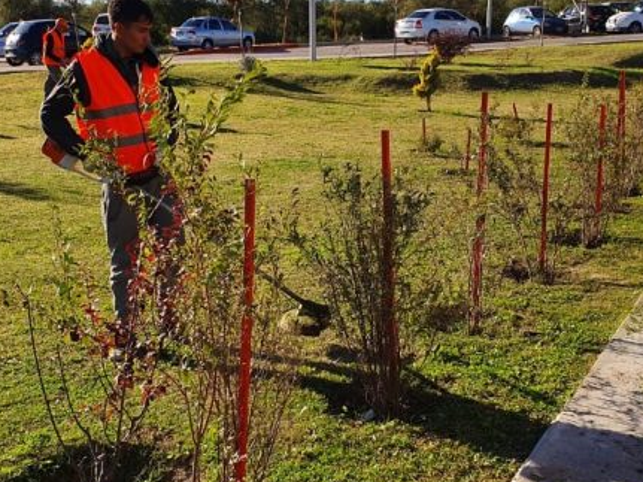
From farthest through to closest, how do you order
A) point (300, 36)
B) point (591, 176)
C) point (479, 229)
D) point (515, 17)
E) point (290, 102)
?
1. point (300, 36)
2. point (515, 17)
3. point (290, 102)
4. point (591, 176)
5. point (479, 229)

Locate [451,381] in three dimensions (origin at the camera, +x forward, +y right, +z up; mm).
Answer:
(4479, 633, -683)

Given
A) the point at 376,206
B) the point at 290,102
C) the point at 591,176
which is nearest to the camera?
the point at 376,206

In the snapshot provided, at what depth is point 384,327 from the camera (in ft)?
13.4

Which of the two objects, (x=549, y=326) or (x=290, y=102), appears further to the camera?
(x=290, y=102)

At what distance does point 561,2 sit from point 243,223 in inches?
2366

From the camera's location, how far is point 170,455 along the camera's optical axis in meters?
3.75

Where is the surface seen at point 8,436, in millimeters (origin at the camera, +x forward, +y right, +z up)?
(3921, -1325, -827)

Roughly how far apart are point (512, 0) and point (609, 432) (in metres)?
59.3

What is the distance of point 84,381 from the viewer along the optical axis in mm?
4486

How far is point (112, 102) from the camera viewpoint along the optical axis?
421 centimetres

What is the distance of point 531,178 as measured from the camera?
6.68 meters

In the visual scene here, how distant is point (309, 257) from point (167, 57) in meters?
1.21

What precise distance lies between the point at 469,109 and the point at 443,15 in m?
19.2

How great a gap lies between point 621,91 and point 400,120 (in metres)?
8.85

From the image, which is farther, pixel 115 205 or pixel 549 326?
pixel 549 326

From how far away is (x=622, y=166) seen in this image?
7820 millimetres

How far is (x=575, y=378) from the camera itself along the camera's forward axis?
4.47m

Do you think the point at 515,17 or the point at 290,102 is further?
the point at 515,17

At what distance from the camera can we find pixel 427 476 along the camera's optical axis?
11.7ft

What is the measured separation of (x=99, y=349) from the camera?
10.8 ft

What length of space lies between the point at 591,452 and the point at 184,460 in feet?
5.33

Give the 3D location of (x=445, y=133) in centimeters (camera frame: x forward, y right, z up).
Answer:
(1428, 193, 167)
